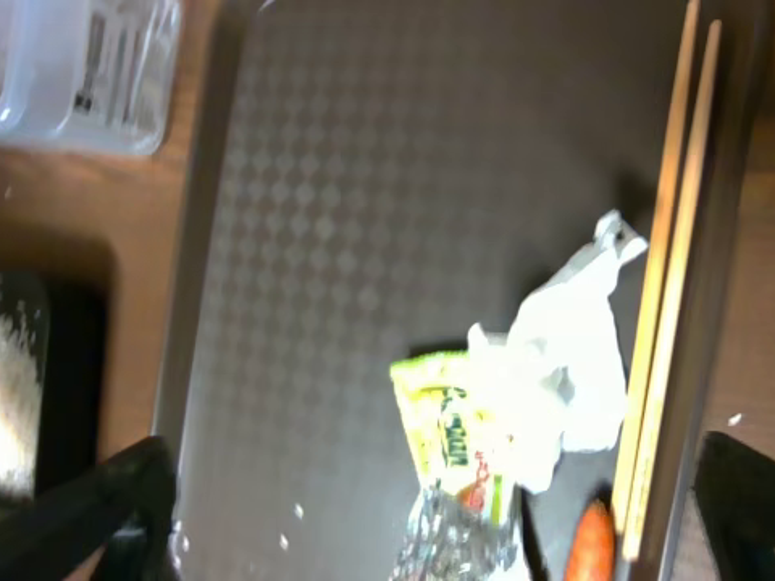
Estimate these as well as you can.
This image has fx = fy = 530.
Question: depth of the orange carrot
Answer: 22.5 cm.

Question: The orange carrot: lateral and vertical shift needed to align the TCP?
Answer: Right by 6.6 cm, down by 12.6 cm.

